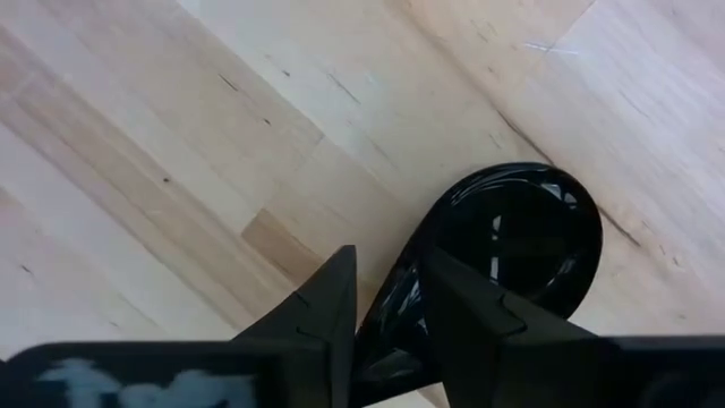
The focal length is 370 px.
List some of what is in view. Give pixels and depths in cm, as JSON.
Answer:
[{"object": "glossy black teardrop plate", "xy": [511, 255], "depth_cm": 10.4}]

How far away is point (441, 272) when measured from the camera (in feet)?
0.297

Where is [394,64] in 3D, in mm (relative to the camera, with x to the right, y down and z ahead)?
(9, -39, 105)

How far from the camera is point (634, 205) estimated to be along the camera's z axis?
103 millimetres

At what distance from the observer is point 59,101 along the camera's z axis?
11.4 centimetres

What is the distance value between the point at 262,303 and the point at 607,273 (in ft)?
0.339

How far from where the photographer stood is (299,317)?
6.5cm

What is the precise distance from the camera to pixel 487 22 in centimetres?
10.1

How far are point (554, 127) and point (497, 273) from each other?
0.044 meters

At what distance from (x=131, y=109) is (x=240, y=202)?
0.044m

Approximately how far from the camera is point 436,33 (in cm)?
10.3

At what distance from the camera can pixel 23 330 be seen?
12.5cm

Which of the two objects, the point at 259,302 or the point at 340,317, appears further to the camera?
the point at 259,302

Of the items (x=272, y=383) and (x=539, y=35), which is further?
(x=539, y=35)

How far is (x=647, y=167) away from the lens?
0.334 feet

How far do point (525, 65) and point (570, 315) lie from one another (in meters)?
0.072

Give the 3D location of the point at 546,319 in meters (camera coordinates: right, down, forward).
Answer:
(0.033, 0.021, 0.066)

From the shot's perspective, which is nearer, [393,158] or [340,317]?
[340,317]
